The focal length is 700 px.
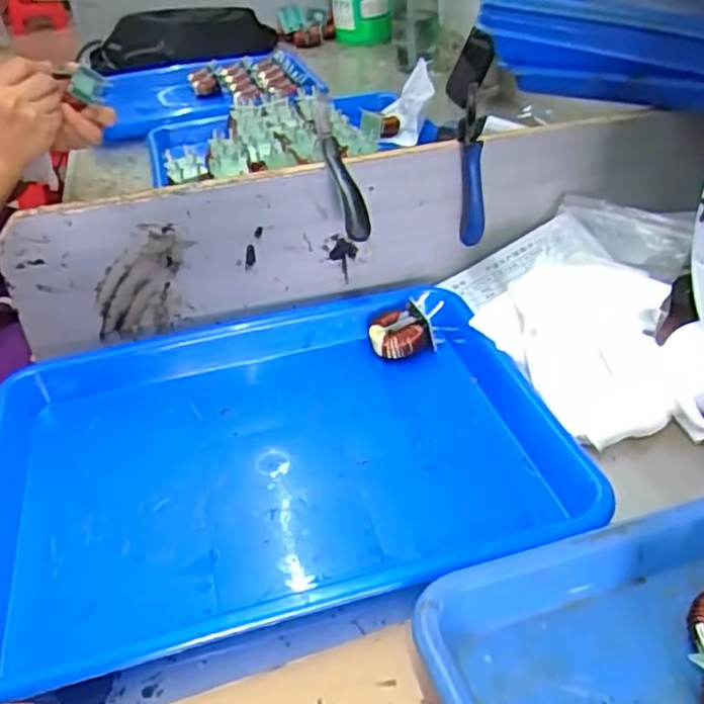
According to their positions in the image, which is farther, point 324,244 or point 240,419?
point 324,244

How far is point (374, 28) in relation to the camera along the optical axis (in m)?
1.288

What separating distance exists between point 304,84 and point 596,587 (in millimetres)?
794

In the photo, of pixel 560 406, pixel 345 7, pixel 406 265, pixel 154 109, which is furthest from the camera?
pixel 345 7

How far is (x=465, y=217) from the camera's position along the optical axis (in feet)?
1.760

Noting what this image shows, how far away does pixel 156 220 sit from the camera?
0.480 m

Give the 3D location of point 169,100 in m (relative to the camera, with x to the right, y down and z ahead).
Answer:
(-0.285, -0.393, 1.092)

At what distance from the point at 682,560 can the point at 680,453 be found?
0.317 ft

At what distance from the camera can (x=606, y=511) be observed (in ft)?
1.160

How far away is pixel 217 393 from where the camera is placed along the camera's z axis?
487 mm

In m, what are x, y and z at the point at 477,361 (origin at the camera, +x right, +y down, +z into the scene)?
(0.087, 0.007, 0.482)

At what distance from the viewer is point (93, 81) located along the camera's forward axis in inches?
28.67

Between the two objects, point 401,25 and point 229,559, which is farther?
point 401,25

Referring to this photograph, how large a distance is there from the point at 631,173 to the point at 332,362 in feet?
0.965

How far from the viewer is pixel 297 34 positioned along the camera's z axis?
132.4cm

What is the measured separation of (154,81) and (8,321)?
511 millimetres

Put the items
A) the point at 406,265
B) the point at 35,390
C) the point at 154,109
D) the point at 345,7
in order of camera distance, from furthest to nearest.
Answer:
the point at 345,7 → the point at 154,109 → the point at 406,265 → the point at 35,390

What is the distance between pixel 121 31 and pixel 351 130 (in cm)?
61.5

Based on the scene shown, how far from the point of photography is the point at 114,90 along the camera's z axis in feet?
3.455

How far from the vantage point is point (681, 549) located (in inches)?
13.74

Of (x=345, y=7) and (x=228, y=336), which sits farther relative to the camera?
(x=345, y=7)

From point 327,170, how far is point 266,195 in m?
0.046

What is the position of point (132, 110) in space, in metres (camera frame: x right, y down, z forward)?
(-0.336, -0.368, 1.066)
